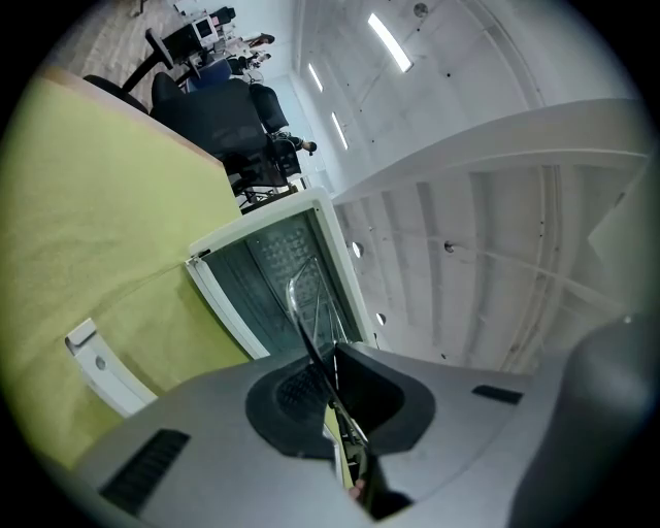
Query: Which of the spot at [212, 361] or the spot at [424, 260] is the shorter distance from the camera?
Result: the spot at [212, 361]
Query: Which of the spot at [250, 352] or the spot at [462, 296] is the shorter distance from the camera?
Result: the spot at [250, 352]
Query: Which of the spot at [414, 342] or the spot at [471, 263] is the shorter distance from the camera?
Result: the spot at [471, 263]
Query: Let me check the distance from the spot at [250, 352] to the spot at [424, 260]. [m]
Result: about 4.48 m
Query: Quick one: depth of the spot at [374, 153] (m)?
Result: about 3.72 m
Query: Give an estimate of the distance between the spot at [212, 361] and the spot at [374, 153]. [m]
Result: about 5.06 m
